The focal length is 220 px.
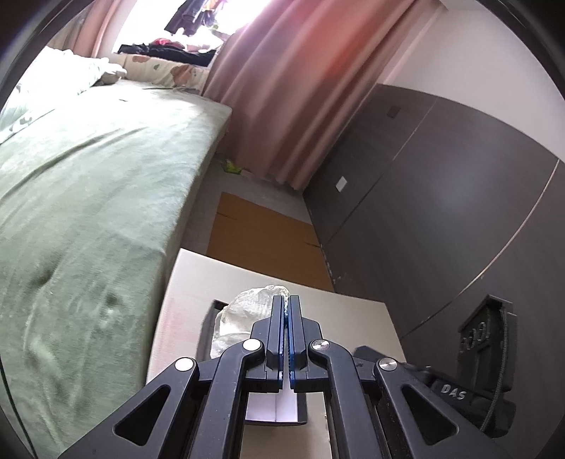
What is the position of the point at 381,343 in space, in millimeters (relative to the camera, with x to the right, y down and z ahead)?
(186, 188, 356)

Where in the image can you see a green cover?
(88,194)

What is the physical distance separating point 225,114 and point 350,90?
2.927 ft

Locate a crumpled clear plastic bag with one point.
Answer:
[247,311]

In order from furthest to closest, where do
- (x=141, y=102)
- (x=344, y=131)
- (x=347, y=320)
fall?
1. (x=344, y=131)
2. (x=141, y=102)
3. (x=347, y=320)

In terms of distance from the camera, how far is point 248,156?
1479 mm

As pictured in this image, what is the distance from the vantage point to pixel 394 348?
36.1cm

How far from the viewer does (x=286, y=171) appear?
5.209 feet

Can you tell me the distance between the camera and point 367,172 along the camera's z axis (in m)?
1.153

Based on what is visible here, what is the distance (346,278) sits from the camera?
1.076 meters

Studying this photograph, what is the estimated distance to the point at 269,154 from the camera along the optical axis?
145.4 cm

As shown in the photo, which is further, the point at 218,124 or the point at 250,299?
the point at 218,124

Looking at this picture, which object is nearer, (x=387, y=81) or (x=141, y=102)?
(x=141, y=102)

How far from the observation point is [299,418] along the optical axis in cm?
15.8

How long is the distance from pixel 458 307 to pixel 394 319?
0.904 ft

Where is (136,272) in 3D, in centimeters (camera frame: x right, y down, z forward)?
(-18.9, 3.4, 23.1)

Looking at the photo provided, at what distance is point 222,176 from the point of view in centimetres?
142.9

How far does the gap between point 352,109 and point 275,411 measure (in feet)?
5.606

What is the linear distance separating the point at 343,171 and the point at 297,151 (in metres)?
0.365
